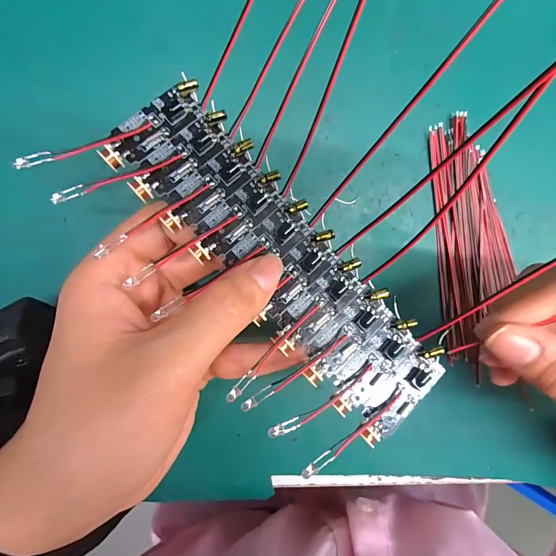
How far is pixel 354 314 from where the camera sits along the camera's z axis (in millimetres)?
129

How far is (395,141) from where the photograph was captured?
0.583ft

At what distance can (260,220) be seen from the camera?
5.03 inches

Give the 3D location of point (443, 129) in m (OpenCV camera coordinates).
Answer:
(0.091, -0.082, 0.178)

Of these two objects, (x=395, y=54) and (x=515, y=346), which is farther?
(x=395, y=54)

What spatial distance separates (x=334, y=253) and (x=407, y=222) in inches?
3.04

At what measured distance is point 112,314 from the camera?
4.11 inches

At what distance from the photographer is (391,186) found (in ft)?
0.594

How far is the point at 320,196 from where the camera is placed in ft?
0.580

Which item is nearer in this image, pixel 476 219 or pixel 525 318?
pixel 525 318

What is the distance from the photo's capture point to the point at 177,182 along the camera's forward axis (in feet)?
0.405

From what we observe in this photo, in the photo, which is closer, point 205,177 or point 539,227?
point 205,177

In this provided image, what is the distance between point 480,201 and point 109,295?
0.644 feet

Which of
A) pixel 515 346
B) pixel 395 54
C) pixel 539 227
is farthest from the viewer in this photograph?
pixel 539 227

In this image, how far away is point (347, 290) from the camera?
130 millimetres

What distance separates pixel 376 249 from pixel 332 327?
75 millimetres

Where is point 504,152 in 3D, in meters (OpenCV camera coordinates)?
(0.140, -0.077, 0.199)

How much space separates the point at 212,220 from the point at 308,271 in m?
0.042

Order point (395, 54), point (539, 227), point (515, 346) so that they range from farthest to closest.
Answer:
point (539, 227) → point (395, 54) → point (515, 346)

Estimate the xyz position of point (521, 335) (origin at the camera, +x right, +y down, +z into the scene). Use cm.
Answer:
(8.1, 1.9, 10.7)

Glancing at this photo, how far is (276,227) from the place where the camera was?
0.129m

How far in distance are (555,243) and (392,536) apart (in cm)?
20.3
